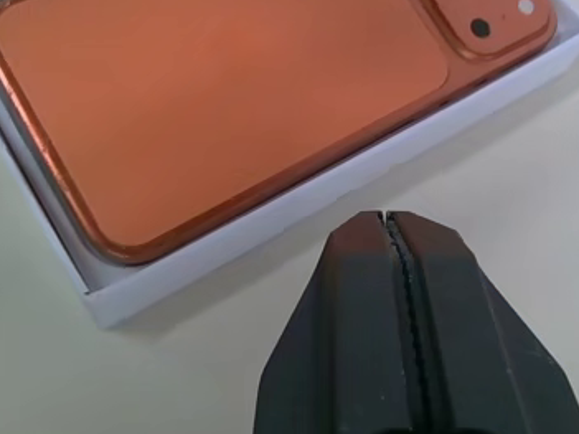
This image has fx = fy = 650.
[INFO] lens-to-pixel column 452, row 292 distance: 2.8 inches
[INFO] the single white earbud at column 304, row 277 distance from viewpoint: not in frame
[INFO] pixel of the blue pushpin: not found
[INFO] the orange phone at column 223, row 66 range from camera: 6.4 inches
